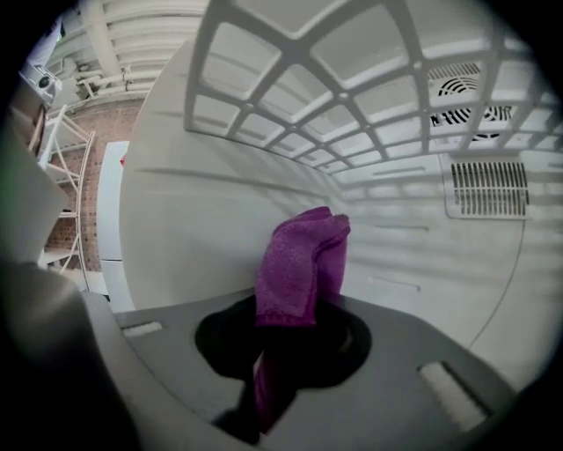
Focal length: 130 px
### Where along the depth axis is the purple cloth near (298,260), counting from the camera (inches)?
2.4

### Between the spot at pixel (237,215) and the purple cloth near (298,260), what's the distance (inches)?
2.1

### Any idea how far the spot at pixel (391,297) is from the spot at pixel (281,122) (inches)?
7.3

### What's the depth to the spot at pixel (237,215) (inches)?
3.5

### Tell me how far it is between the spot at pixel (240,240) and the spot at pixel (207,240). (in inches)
0.9

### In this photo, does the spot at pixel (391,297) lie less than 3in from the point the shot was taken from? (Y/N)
N

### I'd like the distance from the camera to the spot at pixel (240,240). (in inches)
3.6

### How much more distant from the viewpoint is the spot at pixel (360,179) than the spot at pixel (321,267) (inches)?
3.0

